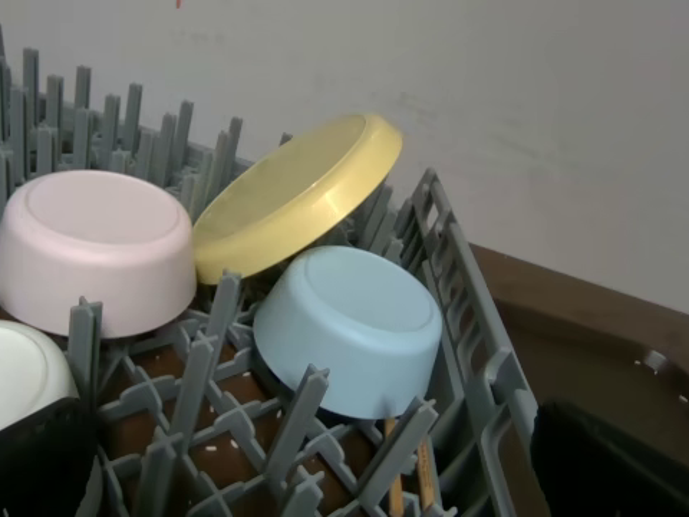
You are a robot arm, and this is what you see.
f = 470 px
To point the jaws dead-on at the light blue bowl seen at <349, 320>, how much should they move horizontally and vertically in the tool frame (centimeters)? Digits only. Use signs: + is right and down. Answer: (2, 6)
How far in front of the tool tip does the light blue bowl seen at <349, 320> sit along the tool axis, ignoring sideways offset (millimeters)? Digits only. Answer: 135
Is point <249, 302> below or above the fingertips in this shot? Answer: above
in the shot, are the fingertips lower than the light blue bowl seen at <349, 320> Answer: yes
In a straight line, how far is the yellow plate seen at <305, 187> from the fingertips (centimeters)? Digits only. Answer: 21
